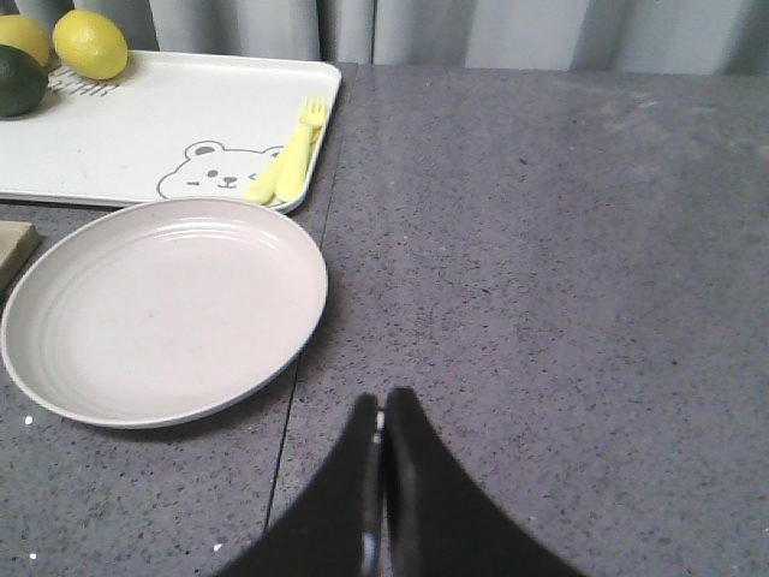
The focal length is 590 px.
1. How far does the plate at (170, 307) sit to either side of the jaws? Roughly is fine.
6 inches left
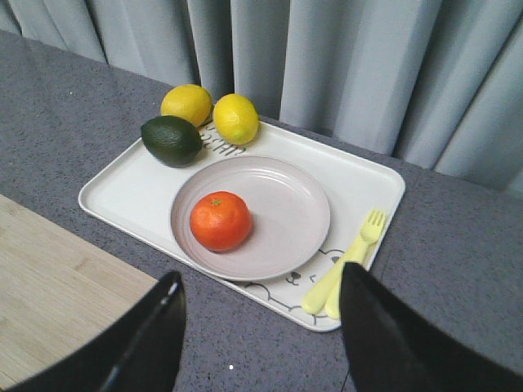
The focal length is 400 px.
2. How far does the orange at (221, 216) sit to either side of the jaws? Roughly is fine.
2 inches left
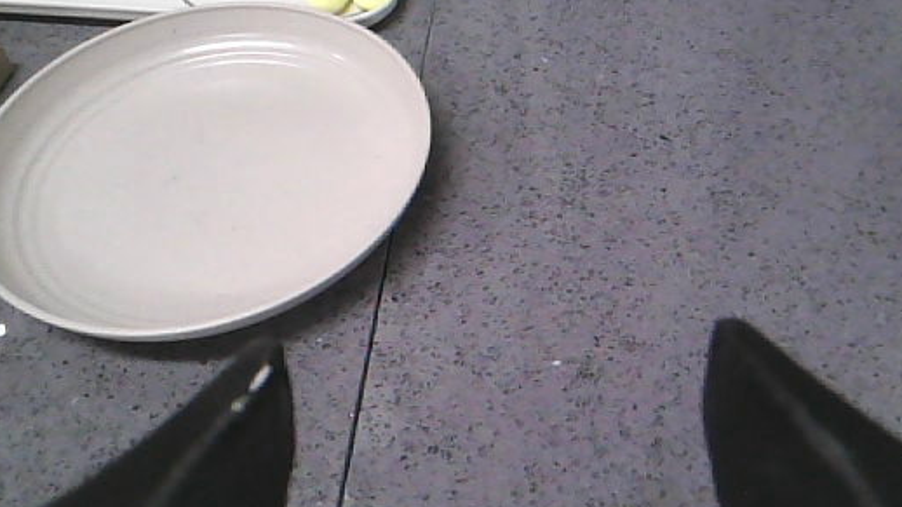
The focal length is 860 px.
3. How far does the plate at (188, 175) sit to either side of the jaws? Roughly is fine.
6 inches left
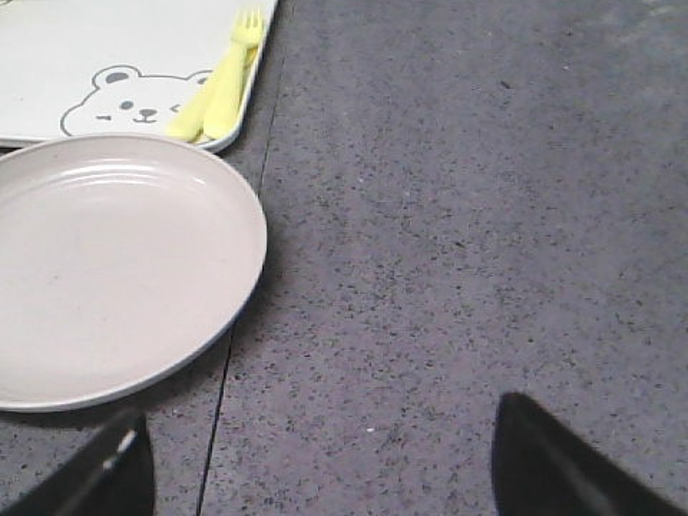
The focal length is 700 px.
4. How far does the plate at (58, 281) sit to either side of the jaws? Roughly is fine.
6 inches left
